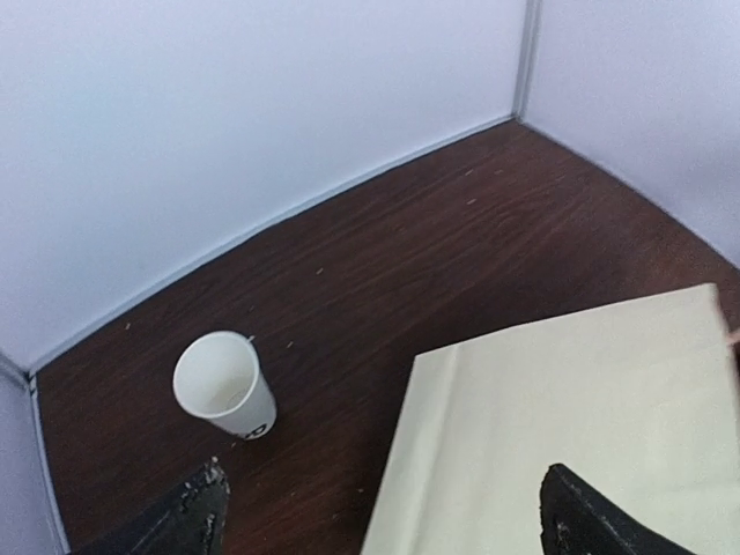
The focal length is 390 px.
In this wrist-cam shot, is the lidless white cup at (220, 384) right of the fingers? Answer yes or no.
no

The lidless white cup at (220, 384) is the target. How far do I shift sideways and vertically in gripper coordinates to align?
left: 179 mm, down: 171 mm

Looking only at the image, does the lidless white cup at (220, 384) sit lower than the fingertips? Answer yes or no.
no

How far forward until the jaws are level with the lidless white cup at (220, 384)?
roughly 252 mm

